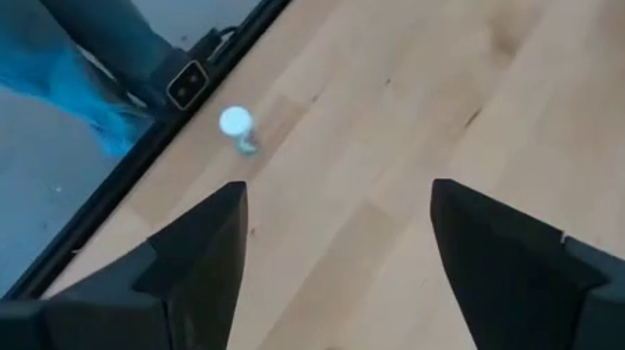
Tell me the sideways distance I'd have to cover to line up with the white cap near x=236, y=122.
left by 0.070 meters
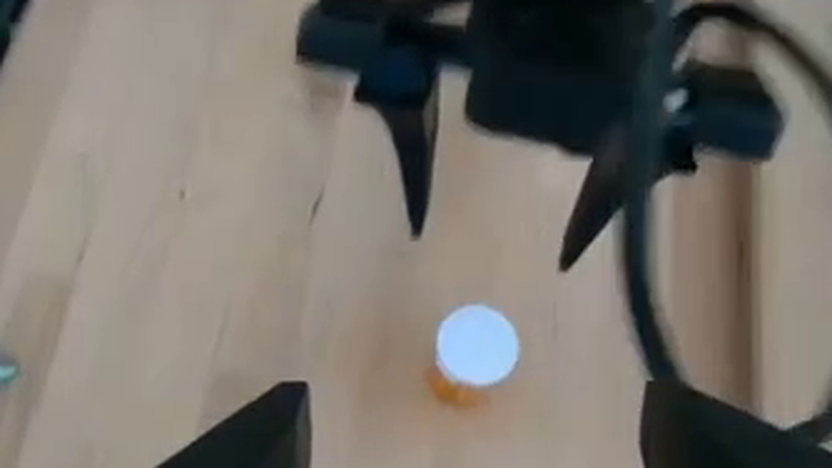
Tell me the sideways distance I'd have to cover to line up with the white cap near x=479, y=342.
right by 0.036 meters
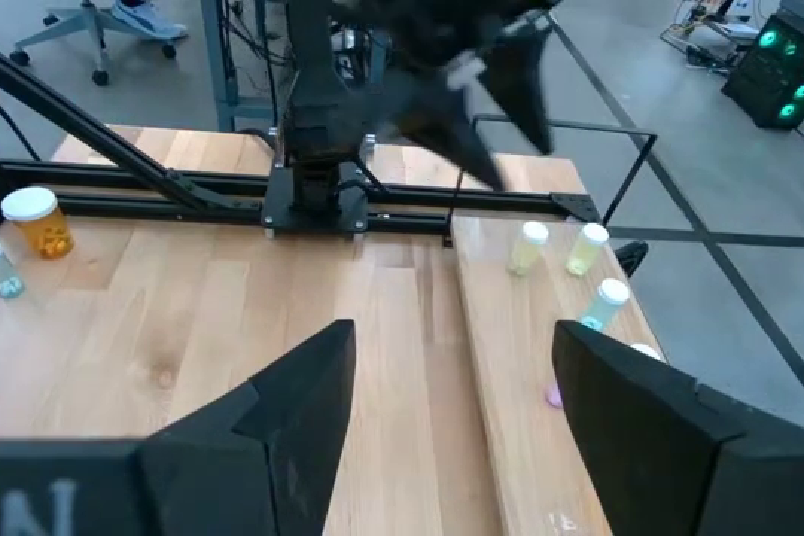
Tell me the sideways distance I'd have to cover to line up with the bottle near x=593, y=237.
right by 0.182 meters
